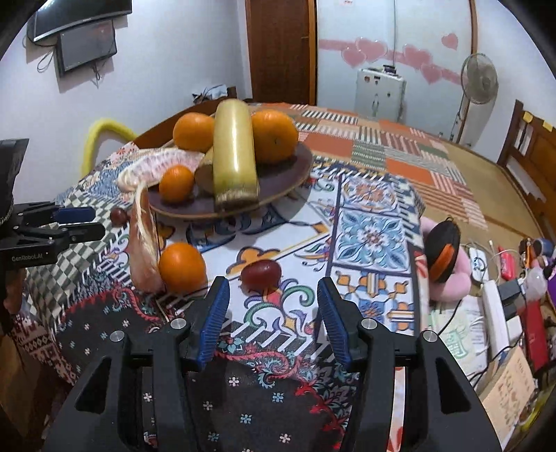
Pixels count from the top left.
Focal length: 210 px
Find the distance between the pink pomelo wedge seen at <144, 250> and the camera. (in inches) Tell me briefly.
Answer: Maybe 4.4 inches.
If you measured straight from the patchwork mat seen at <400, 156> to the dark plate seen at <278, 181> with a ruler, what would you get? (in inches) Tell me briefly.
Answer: 27.5 inches or so.
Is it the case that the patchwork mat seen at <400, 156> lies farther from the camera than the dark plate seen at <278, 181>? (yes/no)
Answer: Yes.
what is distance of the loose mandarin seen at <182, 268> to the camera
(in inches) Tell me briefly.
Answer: It's about 4.8 inches away.
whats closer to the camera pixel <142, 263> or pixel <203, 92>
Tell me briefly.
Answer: Pixel <142, 263> sits closer.
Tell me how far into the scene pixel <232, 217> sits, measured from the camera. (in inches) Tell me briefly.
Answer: Close to 7.7 inches.
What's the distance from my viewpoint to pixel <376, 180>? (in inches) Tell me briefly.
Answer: 9.1 inches or so.
